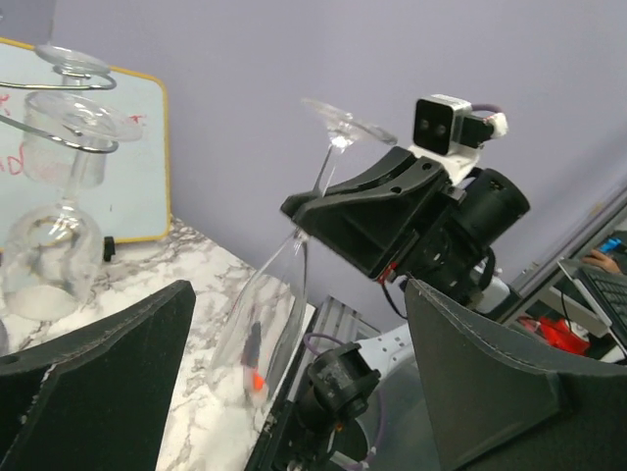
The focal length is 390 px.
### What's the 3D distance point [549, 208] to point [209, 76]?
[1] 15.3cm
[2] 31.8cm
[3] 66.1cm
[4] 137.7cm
3

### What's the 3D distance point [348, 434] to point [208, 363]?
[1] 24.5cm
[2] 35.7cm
1

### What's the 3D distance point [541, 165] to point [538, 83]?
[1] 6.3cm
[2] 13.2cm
2

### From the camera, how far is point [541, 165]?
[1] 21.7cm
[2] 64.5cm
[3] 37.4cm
2

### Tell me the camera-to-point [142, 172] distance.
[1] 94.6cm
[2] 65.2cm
2

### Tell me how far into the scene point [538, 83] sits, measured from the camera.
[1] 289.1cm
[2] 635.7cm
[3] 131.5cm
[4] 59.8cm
4

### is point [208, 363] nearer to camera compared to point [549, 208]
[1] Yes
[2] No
1

